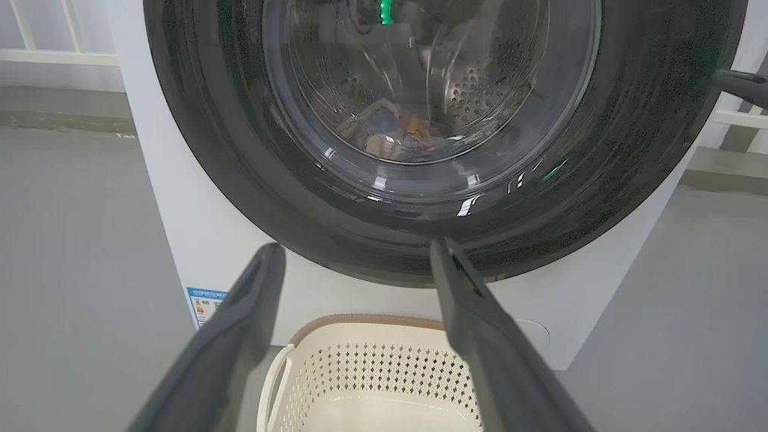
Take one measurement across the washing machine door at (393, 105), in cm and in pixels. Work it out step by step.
Actual span ≈ 44.4 cm
Endpoints: (167, 105), (715, 105)
Apparent span = 715 - 167 = 548 px
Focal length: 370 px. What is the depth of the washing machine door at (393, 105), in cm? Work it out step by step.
Depth = focal length * actual span / apparent span = 370 * 44.4 / 548 = 30.0 cm
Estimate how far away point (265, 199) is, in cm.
37.5
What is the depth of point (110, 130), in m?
1.120
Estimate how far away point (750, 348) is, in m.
0.598
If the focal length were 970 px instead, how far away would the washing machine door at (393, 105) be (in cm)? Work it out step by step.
Depth = focal length * actual span / apparent span = 970 * 44.4 / 548 = 78.6 cm
